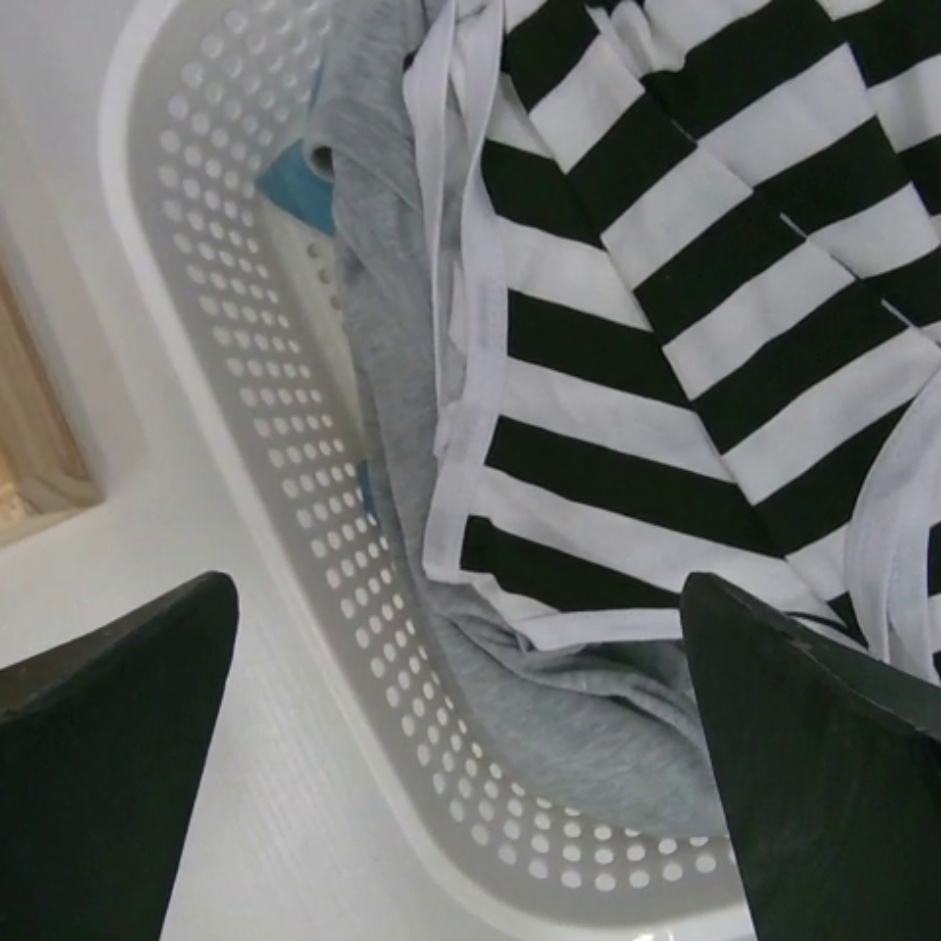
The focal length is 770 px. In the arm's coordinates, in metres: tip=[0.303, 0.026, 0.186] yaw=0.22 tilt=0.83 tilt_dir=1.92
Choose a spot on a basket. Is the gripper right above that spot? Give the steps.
Basket: pixel (222, 67)
Where the gripper would land: (506, 522)
Offset right in the image ≈ -0.101 m
Offset up in the image ≈ 0.157 m
Image right, in the arm's axes = (cos(yaw), sin(yaw)) = (cos(0.22), sin(0.22)) = (0.976, 0.218)
Image up, in the arm's axes = (-sin(yaw), cos(yaw)) = (-0.218, 0.976)
Move = offset right × image right + offset up × image up = -0.101 × (0.976, 0.218) + 0.157 × (-0.218, 0.976) = (-0.133, 0.131) m
Target = tip + move = (0.303, 0.026) + (-0.133, 0.131) = (0.170, 0.157) m
Length of the move = √((-0.133)² + 0.131²) = 0.187 m
Lined up (within 0.02 m)? 0.187 ≥ 0.02, so no
